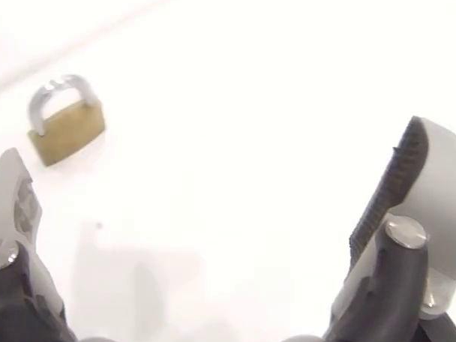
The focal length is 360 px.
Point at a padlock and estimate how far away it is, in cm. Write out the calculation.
Location: (68, 121)
Edges: (29, 136), (97, 96)
Apparent size = √((97 - 29)² + (136 - 96)²) = 79 px
Actual size ≈ 4.4 cm
Distance from the camera = focal length × actual size / apparent size = 360 × 4.4 / 79 = 20.1 cm
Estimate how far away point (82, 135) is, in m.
0.227
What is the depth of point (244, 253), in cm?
22.1
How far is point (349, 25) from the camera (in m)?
0.335
